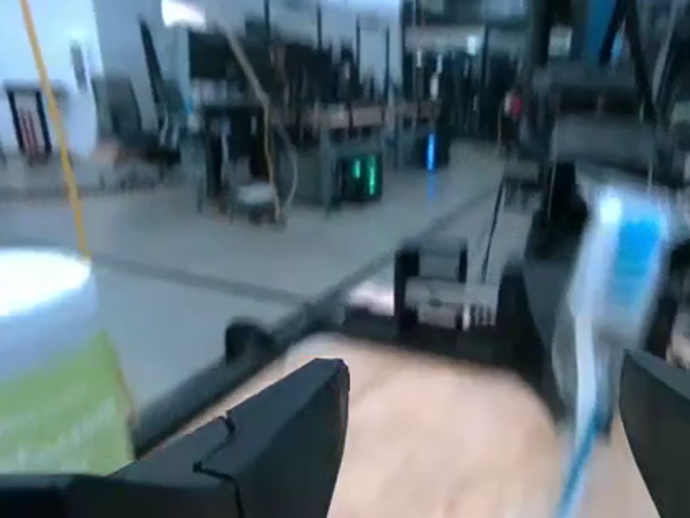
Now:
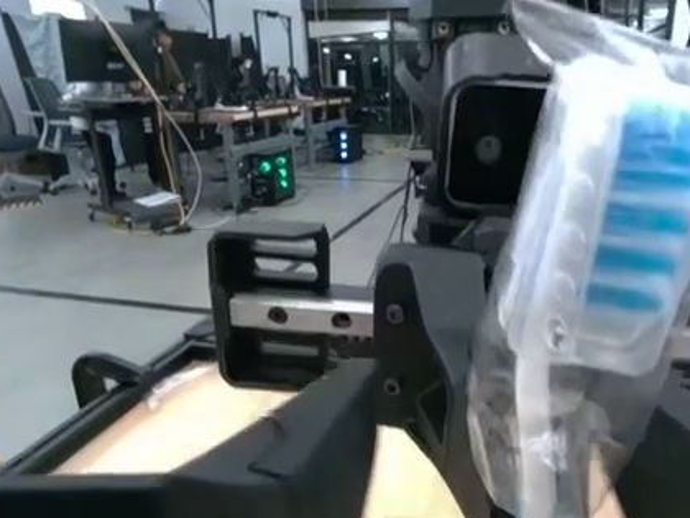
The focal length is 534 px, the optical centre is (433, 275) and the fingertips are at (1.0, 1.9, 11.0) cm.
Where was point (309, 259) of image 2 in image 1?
[455, 266]
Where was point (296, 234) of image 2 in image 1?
[450, 250]
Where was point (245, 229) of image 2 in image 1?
[417, 244]
